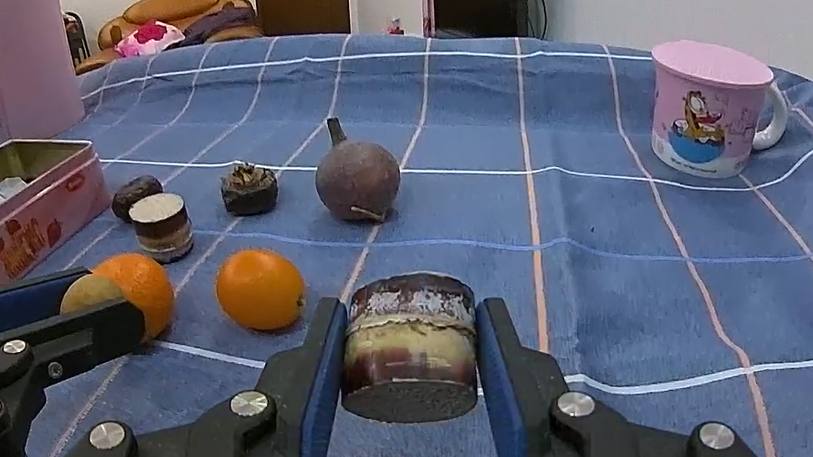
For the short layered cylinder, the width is 3 centimeters.
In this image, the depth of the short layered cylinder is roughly 10 centimeters.
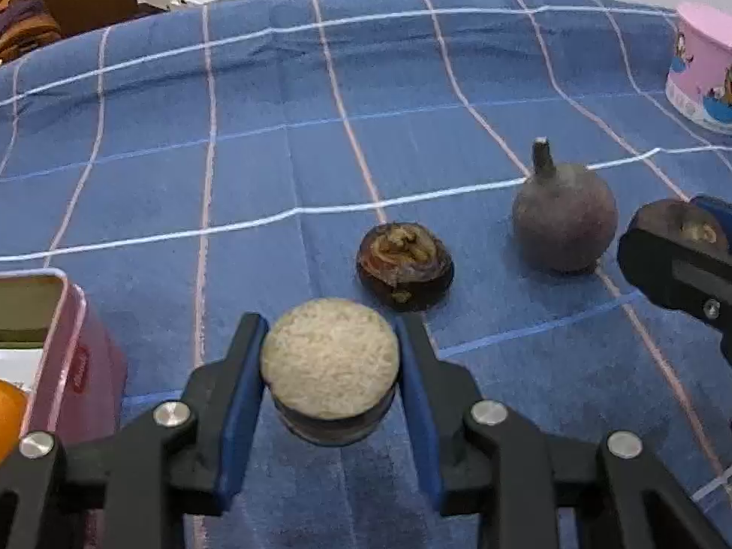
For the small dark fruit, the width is 4 centimeters.
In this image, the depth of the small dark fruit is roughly 18 centimeters.
